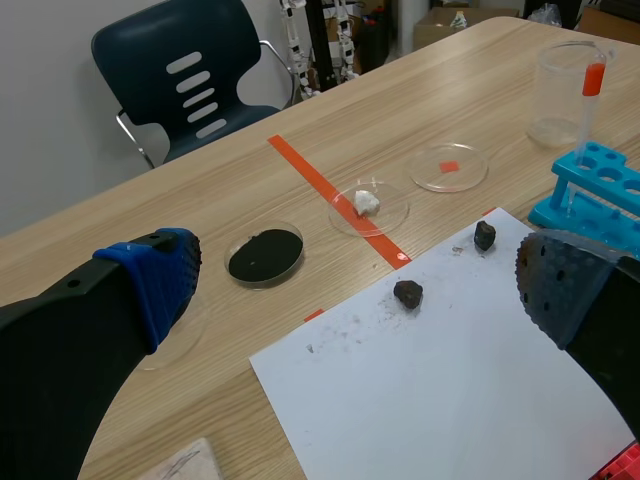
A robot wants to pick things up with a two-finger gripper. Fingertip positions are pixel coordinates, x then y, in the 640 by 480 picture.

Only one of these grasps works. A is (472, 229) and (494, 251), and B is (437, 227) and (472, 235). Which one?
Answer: A

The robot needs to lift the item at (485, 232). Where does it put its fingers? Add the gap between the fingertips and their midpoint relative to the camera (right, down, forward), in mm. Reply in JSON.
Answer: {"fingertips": [[462, 237], [505, 243]], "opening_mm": 40, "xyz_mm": [157, -6, 386]}

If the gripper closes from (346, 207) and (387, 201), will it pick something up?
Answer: Yes

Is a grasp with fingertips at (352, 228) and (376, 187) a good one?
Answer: Yes

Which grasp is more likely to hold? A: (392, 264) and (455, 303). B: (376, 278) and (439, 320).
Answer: B

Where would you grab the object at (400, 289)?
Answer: [[383, 297], [435, 296]]

